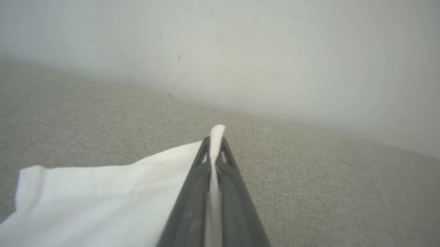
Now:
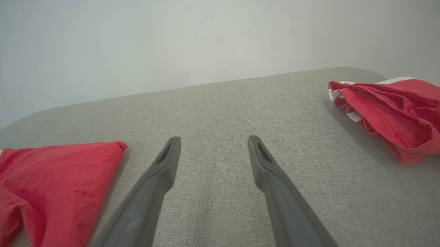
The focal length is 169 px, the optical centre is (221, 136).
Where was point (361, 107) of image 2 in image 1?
out of view
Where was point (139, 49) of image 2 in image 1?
out of view
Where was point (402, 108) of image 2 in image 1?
out of view
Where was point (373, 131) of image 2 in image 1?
out of view
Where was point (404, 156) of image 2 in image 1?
out of view
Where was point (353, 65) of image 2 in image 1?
out of view
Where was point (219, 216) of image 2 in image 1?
out of view
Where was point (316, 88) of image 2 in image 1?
out of view
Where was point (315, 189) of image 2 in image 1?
out of view
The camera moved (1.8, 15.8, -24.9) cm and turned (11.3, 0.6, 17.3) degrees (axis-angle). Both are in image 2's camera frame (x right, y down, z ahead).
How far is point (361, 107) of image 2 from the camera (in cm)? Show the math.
Match in image 1: out of view, so can't triangulate
Depth by eye ≈ 18.8 cm
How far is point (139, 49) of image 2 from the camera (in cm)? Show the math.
Match in image 1: out of view, so can't triangulate
Depth by eye ≈ 53.8 cm
